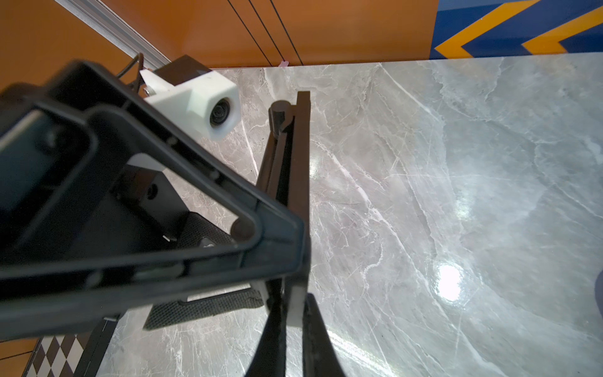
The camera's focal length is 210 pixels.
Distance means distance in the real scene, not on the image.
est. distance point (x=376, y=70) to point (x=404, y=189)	17 cm.
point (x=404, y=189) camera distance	25 cm.
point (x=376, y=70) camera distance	31 cm.
